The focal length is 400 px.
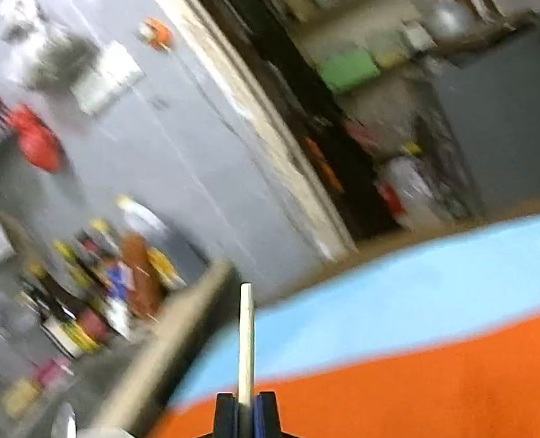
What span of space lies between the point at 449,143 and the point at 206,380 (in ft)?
3.526

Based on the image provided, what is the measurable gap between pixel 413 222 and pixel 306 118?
2.046ft

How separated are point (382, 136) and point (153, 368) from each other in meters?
1.618

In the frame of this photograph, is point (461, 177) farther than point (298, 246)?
Yes

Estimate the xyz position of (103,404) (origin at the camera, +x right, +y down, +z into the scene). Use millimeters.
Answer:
(-289, 313, 597)

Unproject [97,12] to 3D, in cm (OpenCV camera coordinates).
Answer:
(-35.6, -47.4, 74.4)

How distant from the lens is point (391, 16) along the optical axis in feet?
5.840

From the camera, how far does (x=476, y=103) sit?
0.964 m

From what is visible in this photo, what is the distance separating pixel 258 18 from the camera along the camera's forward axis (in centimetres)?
146.6

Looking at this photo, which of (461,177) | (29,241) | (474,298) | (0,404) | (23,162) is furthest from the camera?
(461,177)

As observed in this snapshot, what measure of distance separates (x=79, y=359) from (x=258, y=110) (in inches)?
28.61

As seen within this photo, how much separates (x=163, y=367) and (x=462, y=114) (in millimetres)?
960

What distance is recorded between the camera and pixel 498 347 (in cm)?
28.7

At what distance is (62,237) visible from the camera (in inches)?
40.56

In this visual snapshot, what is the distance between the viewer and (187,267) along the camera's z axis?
87.4cm

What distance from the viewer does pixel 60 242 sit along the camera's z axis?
988mm

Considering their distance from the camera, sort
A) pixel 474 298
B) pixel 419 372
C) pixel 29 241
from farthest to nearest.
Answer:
1. pixel 29 241
2. pixel 474 298
3. pixel 419 372

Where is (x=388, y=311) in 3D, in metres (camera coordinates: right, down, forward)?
(0.127, 0.094, 0.406)

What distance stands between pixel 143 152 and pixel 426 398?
0.771 m

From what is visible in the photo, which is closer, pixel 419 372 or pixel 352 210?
pixel 419 372

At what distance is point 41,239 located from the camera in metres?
1.055

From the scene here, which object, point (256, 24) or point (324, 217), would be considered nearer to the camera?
point (324, 217)

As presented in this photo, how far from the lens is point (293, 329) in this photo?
0.478 metres
